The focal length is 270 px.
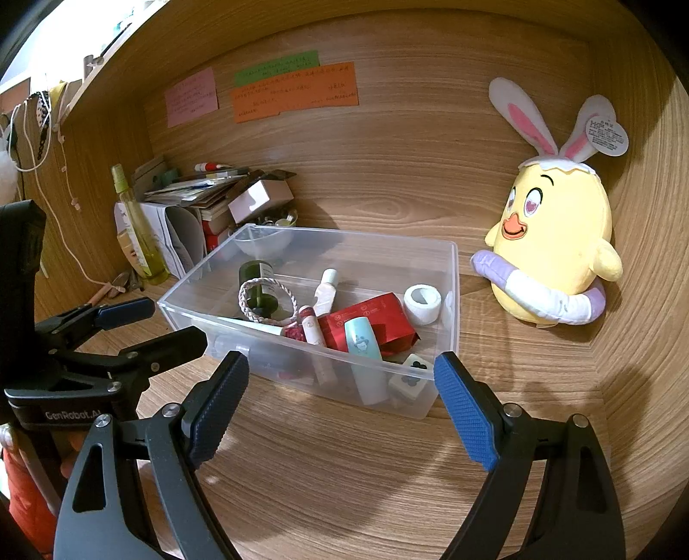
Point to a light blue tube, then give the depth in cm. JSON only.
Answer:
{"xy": [364, 338], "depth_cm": 21.3}

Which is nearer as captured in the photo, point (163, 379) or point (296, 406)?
point (296, 406)

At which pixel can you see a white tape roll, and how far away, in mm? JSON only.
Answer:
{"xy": [423, 303], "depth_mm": 270}

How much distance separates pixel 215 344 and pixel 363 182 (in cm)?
28.2

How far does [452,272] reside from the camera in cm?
21.5

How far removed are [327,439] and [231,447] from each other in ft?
0.27

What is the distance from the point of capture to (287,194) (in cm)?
38.7

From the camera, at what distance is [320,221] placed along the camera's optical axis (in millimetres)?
415

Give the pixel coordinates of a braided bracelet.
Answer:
(267, 301)

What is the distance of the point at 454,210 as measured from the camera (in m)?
0.33

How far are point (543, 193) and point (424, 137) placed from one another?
0.17m

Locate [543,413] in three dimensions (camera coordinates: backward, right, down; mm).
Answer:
(-162, 178, 111)

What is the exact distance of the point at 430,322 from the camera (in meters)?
0.26

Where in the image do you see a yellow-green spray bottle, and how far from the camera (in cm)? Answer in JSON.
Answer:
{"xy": [138, 228], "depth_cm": 32.7}

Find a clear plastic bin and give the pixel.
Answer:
(452, 275)

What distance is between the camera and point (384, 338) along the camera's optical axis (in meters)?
0.23

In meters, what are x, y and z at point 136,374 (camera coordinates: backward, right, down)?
(-0.087, -0.089, 0.039)

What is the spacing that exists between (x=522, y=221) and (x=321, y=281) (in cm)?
24.5

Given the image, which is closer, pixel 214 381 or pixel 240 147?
pixel 214 381

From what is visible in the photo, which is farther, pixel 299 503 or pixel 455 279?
pixel 455 279

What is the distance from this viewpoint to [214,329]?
198mm

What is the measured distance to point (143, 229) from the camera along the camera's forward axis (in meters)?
0.34

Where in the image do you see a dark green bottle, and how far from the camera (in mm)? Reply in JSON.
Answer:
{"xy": [254, 275], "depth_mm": 272}
